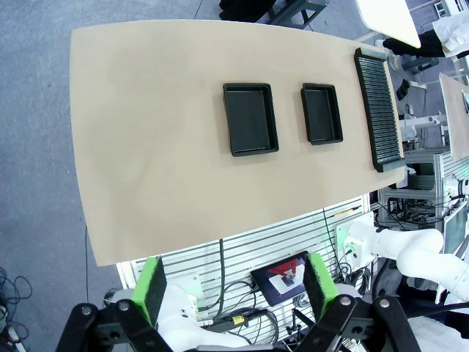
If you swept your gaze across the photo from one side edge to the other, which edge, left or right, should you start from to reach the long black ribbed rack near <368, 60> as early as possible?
right
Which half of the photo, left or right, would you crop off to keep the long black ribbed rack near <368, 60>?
left
